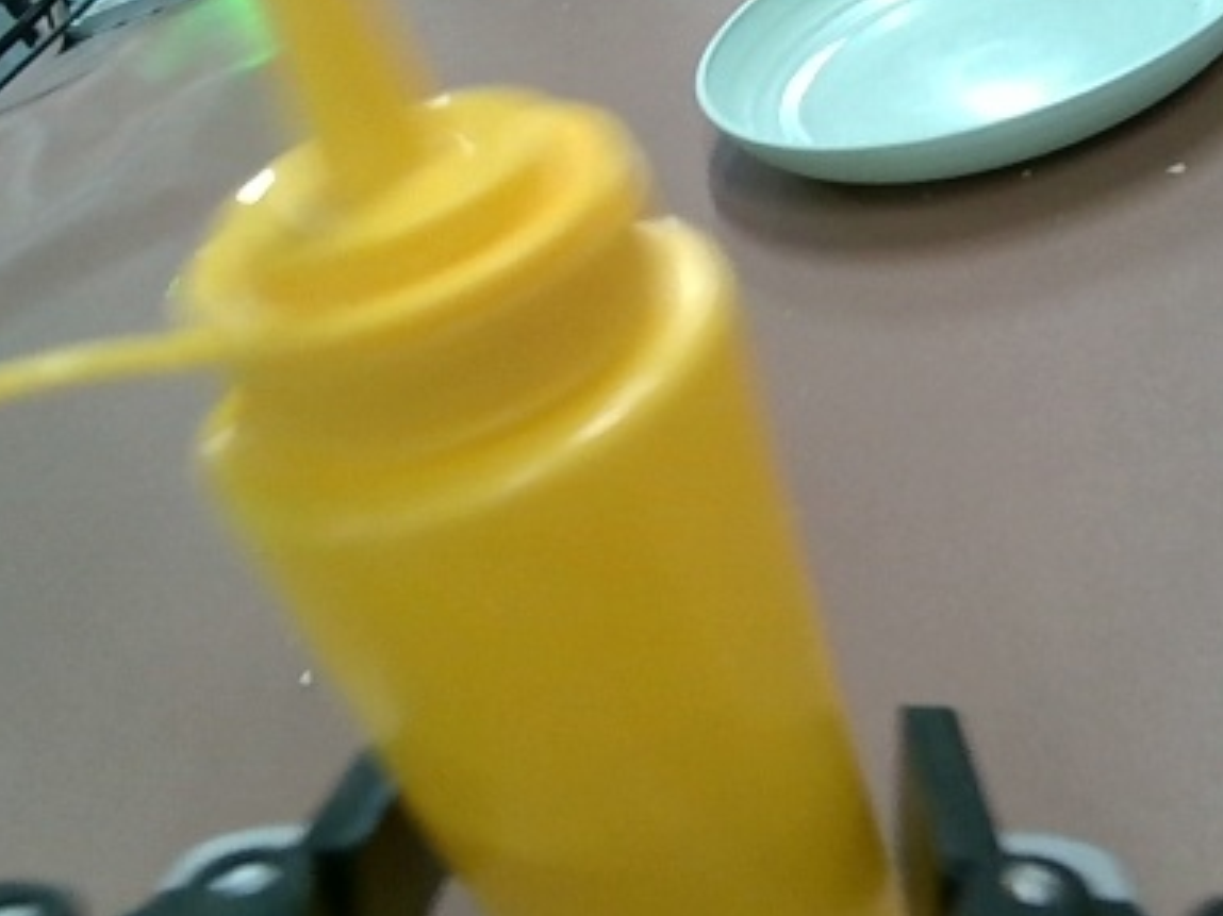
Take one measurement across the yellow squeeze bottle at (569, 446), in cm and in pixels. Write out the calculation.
True size ≈ 4.1 cm
Edges: (314, 644), (736, 318)
Apparent size = sqrt((736 - 314)^2 + (644 - 318)^2) = 533 px
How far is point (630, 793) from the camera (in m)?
0.101
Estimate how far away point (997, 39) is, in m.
0.418
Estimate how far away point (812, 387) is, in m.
0.312
